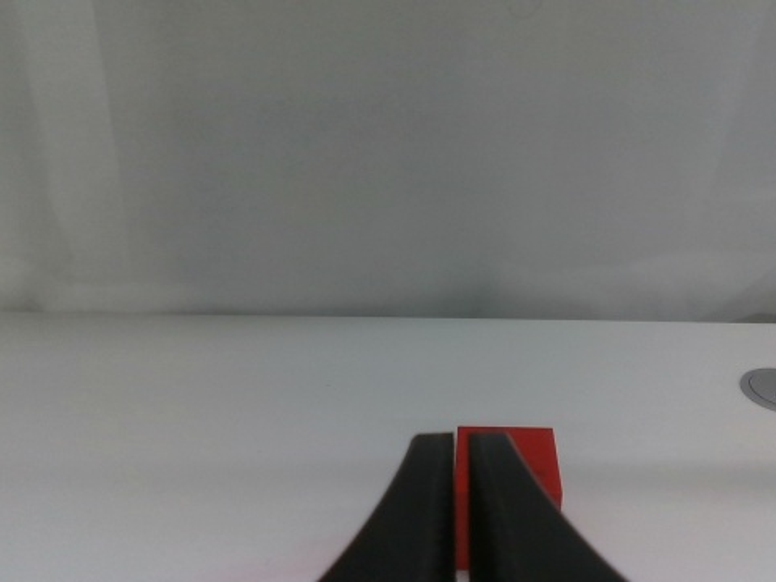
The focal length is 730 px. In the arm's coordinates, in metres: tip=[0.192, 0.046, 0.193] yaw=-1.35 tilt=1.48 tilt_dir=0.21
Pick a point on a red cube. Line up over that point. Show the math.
Red cube: at (539, 453)
Spot straight below the gripper: below the picture
Gap right in the picture: about 0.048 m
Gap up in the picture: about 0.193 m
Picture right, in the arm's axes = (cos(yaw), sin(yaw)) = (cos(-1.35), sin(-1.35)) = (0.219, -0.976)
Picture up, in the arm's axes = (-sin(yaw), cos(yaw)) = (0.976, 0.219)
Move = gap right * picture right + gap up * picture up = 0.048 * (0.219, -0.976) + 0.193 * (0.976, 0.219) = (0.199, -0.005) m
Target = tip + move = (0.192, 0.046) + (0.199, -0.005) = (0.391, 0.041) m
Distance to move = sqrt(0.199^2 + (-0.005)^2) = 0.199 m
Lined up before the move (within 0.02 m)? 0.199 >= 0.02, so no
